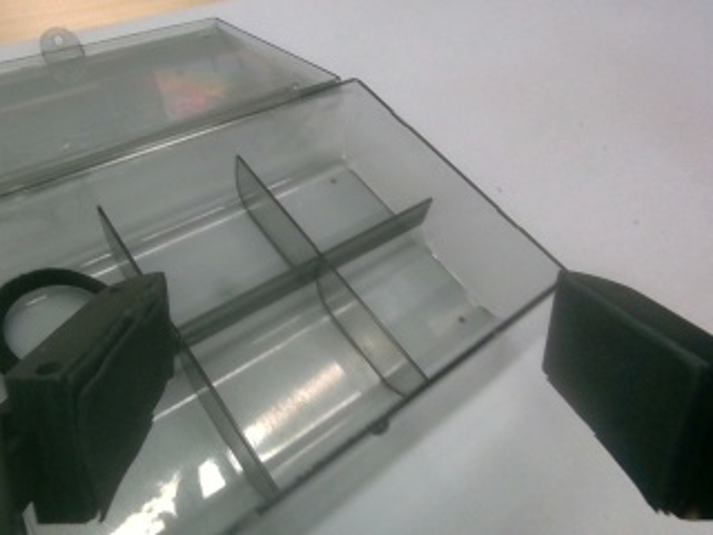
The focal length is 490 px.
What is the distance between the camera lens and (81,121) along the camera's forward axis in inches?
8.63

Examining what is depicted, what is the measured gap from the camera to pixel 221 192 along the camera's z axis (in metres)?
0.207

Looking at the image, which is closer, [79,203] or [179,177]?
[79,203]

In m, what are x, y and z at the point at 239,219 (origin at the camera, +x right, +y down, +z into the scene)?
(-0.051, -0.021, 0.208)

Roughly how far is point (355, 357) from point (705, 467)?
12.5 centimetres

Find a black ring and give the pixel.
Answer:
(18, 295)

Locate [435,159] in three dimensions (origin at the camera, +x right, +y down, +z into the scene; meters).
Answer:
(0.031, -0.044, 0.200)

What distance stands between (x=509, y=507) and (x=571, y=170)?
0.632 feet

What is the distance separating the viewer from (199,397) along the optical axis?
0.159 metres

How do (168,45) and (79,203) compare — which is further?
(168,45)

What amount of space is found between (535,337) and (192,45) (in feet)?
0.789

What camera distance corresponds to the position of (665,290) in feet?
0.816

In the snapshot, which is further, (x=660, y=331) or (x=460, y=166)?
(x=460, y=166)

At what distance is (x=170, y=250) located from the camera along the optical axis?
7.53 inches

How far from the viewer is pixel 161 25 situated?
0.277 meters

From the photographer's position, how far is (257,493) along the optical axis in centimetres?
15.1

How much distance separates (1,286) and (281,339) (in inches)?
3.92

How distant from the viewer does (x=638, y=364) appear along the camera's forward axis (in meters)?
0.079
